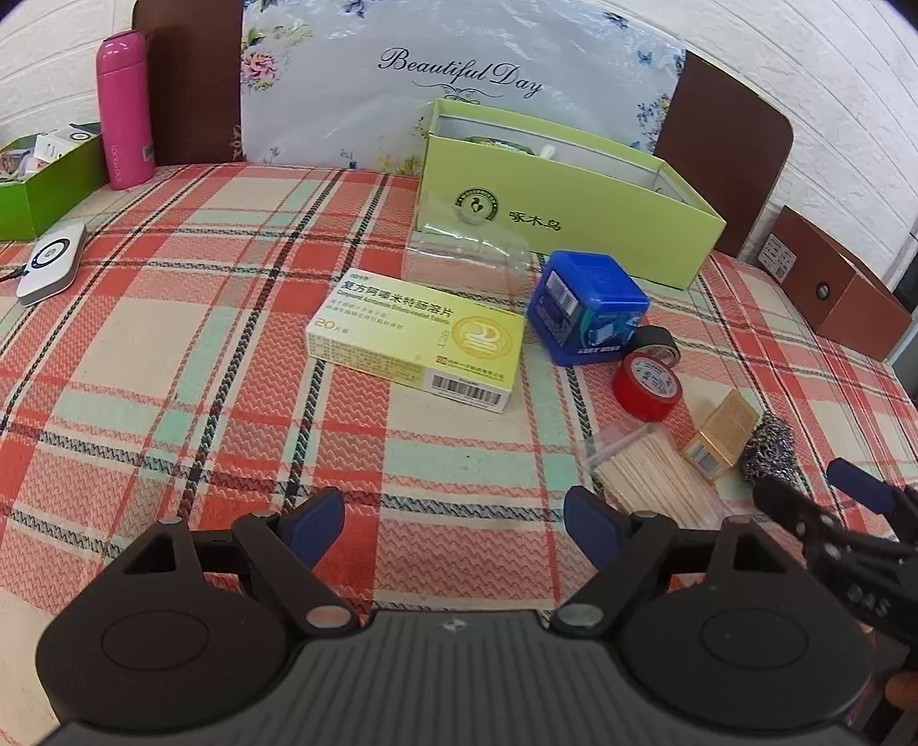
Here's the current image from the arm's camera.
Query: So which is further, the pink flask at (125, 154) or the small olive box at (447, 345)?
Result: the pink flask
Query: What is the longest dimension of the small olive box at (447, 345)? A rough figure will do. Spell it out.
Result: one hundred seventeen millimetres
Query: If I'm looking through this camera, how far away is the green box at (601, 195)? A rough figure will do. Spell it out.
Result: three hundred seven millimetres
